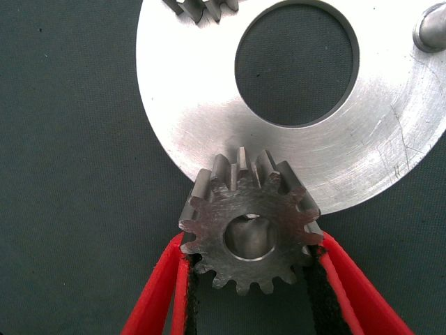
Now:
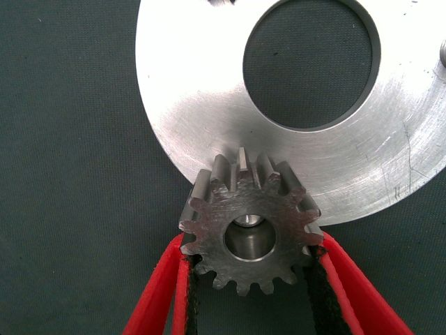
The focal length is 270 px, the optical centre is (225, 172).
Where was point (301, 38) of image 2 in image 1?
[286, 42]
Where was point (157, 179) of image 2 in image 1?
[160, 180]
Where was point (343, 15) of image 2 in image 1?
[322, 20]
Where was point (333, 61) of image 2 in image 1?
[317, 61]
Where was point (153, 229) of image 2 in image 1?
[159, 230]
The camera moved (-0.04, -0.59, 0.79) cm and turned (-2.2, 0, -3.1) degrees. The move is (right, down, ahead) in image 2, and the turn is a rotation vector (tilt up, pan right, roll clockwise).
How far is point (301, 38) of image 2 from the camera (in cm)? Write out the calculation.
Match in image 1: (286, 42)
Lens distortion: small
Corrected for the turn = (286, 42) rotated by (2.2, 0, 3.1) degrees = (295, 33)
Disparity in x = 295 - 301 = -6 px, too small to triangulate
Depth by eye ≈ 10.2 cm
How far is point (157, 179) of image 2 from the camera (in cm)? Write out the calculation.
Match in image 1: (160, 180)
Lens distortion: small
Corrected for the turn = (160, 180) rotated by (2.2, 0, 3.1) degrees = (160, 166)
Disparity in y = 166 - 179 = -13 px
Pixels from centre = 166 - 172 = -6 px
Depth = (focal length * move down - pixels from centre * move ahead) / disparity = (270 * (-0.59) - (-6) * 0.79) / (-13) = (-159.3 - (-4.74)) / (-13) = -154.56 / (-13) = 11.9 cm
